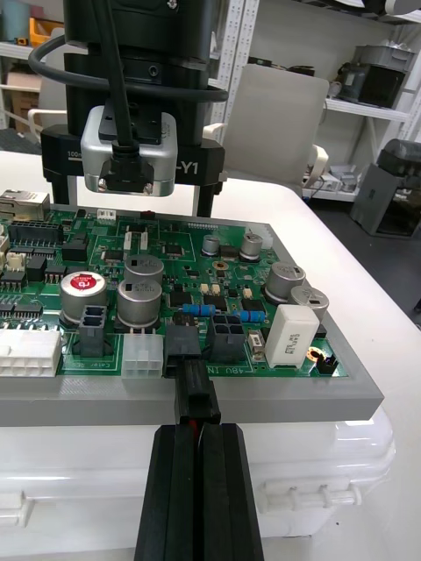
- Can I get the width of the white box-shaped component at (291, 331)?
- 1.6 cm wide.
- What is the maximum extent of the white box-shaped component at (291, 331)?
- About 2.4 cm, I think.
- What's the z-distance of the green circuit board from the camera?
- 22.0 cm from the camera.
